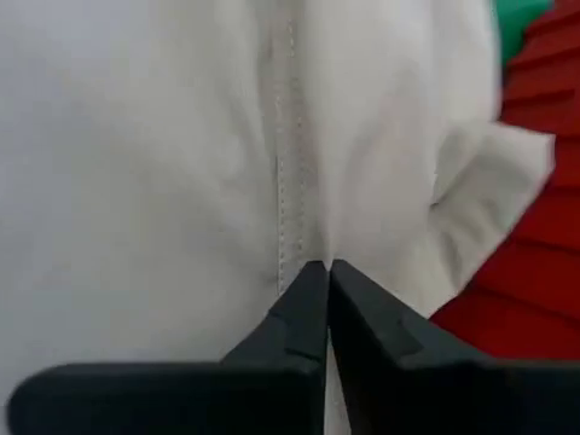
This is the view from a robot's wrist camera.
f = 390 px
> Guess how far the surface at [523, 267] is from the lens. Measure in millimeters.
194 millimeters.
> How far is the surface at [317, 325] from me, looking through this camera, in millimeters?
68 millimeters.
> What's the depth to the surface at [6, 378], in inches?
5.5 inches.
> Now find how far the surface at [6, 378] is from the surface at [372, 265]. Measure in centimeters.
14.3 centimeters.
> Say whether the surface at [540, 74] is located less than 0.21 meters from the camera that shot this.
Nope.
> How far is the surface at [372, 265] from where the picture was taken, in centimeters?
15.1 centimeters.
